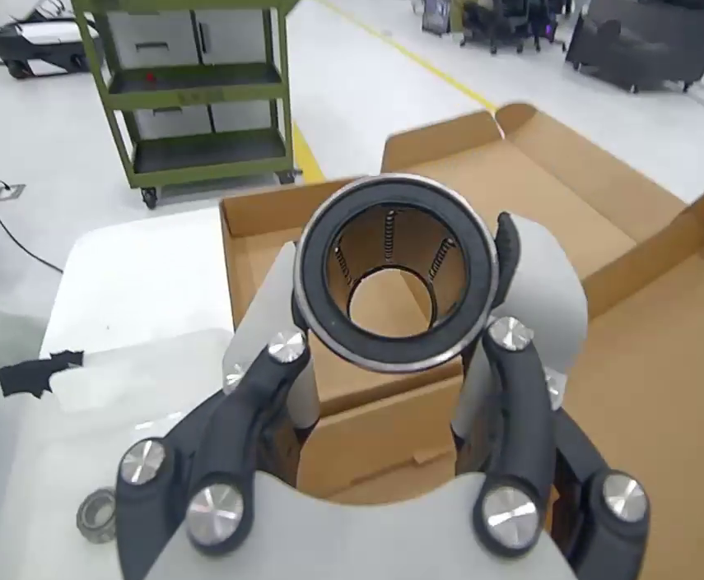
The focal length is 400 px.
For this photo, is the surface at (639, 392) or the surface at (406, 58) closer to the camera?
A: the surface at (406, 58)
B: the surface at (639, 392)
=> B
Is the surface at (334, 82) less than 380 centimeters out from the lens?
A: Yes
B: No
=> A
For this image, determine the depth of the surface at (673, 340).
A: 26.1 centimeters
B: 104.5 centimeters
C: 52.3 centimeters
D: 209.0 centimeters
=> A
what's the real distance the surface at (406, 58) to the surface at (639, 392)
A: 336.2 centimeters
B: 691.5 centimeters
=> A
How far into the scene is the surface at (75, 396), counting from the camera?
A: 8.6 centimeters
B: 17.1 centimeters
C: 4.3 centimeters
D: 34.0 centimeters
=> D
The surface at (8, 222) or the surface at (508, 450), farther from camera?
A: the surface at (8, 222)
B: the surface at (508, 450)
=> A
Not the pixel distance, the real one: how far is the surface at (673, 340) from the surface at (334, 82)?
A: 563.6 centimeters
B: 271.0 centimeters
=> B
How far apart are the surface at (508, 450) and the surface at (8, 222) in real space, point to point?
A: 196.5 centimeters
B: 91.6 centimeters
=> A
